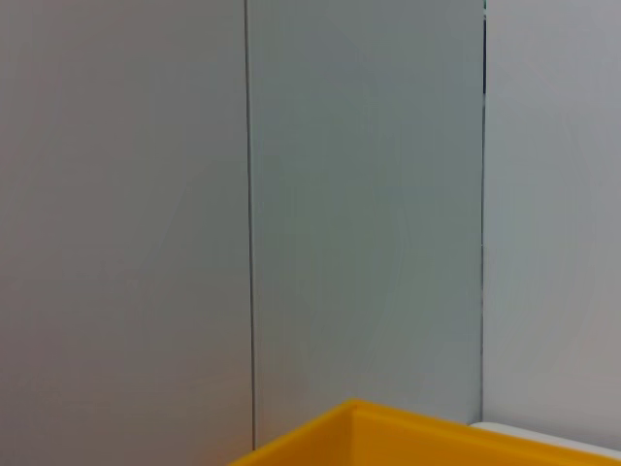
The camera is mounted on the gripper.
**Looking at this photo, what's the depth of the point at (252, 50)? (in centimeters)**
It's 41 cm away.

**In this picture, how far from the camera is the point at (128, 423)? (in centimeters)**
That's 34 cm.

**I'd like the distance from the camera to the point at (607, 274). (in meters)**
0.65 m.

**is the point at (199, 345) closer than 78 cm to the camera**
Yes

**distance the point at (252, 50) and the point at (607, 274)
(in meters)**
About 0.47 m.

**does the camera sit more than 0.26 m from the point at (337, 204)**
Yes

